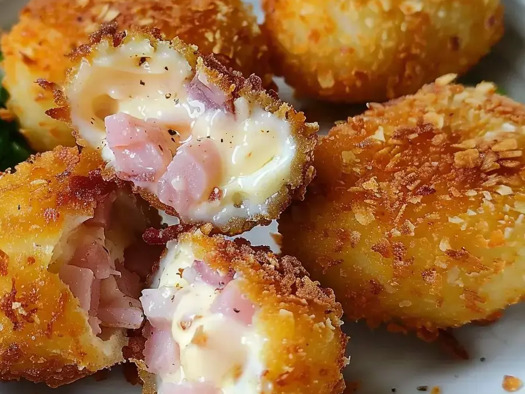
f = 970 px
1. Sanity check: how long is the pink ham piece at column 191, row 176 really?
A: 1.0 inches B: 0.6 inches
B
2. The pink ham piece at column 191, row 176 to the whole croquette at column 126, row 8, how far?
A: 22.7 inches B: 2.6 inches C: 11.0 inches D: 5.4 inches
B
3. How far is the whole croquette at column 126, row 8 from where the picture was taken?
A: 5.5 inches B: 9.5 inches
B
